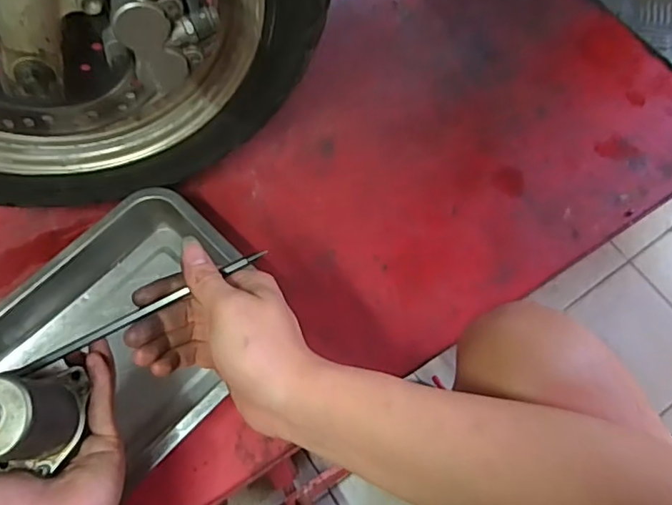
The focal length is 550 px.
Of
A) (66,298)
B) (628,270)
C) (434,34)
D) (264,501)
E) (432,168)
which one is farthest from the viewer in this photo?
(628,270)

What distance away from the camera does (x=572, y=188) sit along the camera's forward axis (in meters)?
0.58

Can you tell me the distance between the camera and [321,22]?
1.506ft

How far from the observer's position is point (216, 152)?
0.55 m

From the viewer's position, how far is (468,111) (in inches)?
24.65

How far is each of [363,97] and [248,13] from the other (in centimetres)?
21.8

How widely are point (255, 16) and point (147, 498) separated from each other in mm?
411

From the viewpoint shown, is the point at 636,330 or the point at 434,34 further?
the point at 636,330

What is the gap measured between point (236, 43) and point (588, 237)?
1.276 feet

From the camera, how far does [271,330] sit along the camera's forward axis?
322 mm

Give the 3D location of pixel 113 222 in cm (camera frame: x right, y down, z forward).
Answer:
(-21.4, -2.9, 52.9)

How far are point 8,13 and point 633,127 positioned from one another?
23.38 inches

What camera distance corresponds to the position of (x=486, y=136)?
611 mm

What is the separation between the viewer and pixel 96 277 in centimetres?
54.9

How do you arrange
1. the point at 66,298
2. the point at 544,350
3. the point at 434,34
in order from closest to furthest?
1. the point at 544,350
2. the point at 66,298
3. the point at 434,34

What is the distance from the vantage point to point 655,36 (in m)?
0.65

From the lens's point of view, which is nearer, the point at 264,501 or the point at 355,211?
the point at 355,211

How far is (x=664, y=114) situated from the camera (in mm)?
612

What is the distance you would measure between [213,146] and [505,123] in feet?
1.06

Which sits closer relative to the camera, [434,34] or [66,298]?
[66,298]

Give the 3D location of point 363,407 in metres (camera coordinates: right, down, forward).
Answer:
(0.016, 0.088, 0.312)

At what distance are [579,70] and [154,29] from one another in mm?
497

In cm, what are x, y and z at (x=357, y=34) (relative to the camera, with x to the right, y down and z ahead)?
(2.6, -26.2, 66.2)
